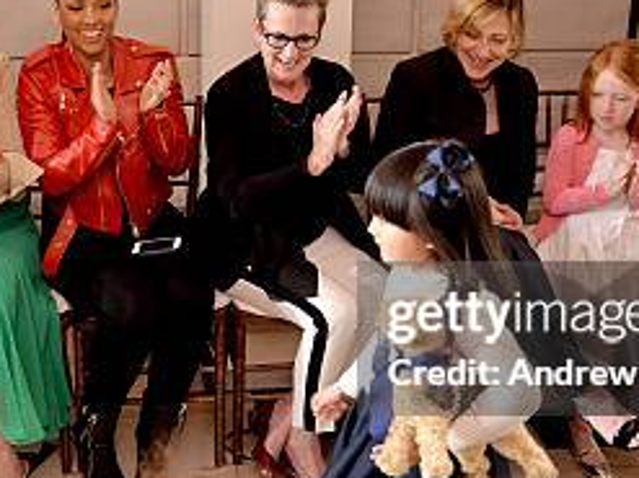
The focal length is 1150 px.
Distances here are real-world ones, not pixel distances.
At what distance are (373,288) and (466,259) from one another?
2.71ft

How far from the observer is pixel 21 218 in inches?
128

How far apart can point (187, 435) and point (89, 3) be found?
131 centimetres

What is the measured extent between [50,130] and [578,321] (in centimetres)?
159

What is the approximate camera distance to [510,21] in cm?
335

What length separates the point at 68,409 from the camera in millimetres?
3177

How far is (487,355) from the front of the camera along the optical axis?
2.18 metres

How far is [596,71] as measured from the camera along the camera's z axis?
3349mm

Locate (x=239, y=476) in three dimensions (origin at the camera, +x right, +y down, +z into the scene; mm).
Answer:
(-228, 664, 3254)

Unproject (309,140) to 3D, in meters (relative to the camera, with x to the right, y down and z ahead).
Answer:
(-0.03, -0.28, 3.24)

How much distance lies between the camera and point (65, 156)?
3.06 meters

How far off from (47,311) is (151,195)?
46cm

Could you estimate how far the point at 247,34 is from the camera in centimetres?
382

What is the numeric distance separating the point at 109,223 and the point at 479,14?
1.22m

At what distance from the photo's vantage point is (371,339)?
2.76 meters

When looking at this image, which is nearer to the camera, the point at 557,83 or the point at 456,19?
the point at 456,19

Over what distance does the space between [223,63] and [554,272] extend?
1301mm

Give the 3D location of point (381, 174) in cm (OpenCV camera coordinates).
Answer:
(12, -13, 227)

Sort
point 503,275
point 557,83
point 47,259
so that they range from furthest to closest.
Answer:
point 557,83 → point 47,259 → point 503,275

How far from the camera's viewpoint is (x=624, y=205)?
3.40 m

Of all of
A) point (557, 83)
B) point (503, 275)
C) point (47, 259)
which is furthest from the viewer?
point (557, 83)

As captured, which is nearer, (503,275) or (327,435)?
(503,275)
